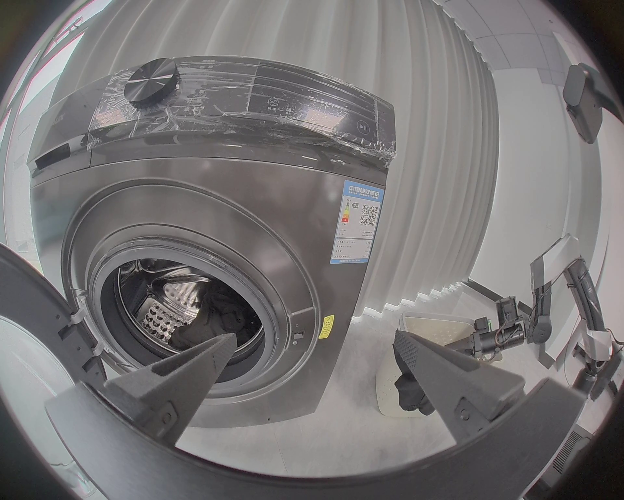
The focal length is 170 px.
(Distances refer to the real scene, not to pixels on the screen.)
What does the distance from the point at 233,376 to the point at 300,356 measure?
0.149 meters

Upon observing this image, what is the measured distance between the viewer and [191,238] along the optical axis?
0.549 ft

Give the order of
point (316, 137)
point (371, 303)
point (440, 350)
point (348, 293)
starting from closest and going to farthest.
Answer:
point (440, 350) → point (316, 137) → point (348, 293) → point (371, 303)

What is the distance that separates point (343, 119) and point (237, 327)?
512 mm

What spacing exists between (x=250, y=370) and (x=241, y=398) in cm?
12.2

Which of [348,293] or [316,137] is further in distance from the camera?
[348,293]

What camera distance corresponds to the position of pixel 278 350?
0.879 ft

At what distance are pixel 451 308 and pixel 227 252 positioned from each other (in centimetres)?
169.3

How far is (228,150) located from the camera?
0.139m

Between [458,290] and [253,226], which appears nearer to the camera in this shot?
[253,226]

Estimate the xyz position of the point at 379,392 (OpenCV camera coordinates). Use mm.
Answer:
(262, 548, 498)

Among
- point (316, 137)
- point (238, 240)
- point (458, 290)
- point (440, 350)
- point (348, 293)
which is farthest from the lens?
point (458, 290)

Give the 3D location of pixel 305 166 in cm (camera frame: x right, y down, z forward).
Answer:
(-0.7, -8.9, 16.9)

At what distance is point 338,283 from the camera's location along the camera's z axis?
24.4 cm

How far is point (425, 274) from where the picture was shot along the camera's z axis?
3.640 ft

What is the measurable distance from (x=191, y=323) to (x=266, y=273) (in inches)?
14.69

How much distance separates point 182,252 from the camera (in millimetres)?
164

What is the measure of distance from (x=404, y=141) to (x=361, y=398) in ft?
3.675

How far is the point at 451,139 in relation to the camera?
29.86 inches

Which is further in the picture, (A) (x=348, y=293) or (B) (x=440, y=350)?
(A) (x=348, y=293)

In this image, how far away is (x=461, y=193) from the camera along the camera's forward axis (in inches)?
37.86

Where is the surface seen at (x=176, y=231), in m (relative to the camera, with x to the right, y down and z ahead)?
(-0.151, -0.020, 0.159)

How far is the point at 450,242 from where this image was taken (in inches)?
43.00
